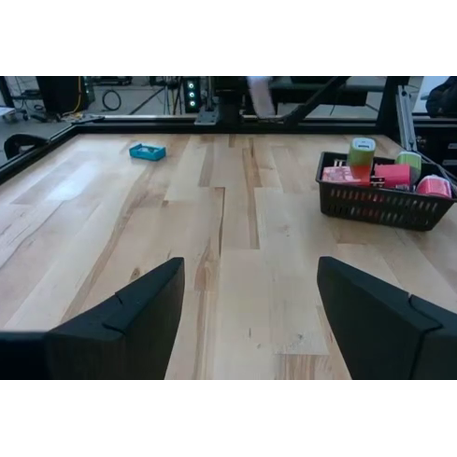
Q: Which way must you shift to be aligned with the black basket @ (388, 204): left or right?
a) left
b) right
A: b
